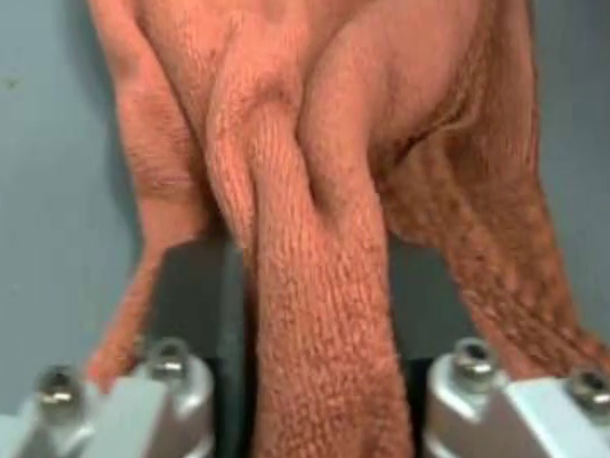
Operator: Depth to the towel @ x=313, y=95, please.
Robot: roughly 12.6 centimetres
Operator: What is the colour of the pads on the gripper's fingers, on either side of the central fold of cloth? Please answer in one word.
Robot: Black
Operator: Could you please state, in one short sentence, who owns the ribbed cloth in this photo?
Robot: The owner of the cloth cannot be determined from the photo.
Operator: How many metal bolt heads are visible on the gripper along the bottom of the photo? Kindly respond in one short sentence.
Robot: There are four metal bolt heads visible on the gripper.
